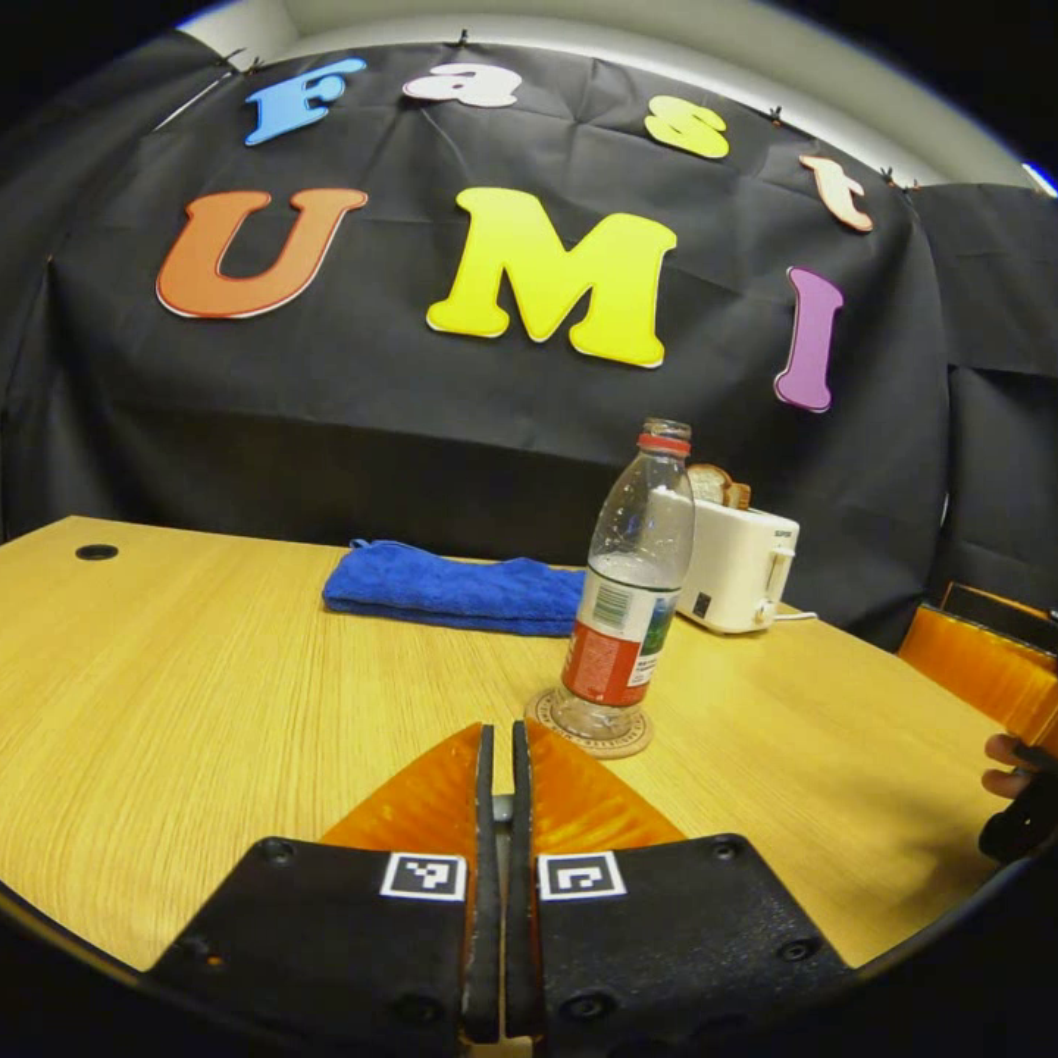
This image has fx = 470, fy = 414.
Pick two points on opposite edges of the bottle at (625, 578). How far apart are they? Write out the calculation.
Physical size ≈ 4.9 cm
Edges: (589, 570), (678, 591)
Apparent size = √((678 - 589)² + (591 - 570)²) = 91 px
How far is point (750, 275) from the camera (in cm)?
57.0
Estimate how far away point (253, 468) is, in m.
0.516
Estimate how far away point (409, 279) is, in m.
0.513
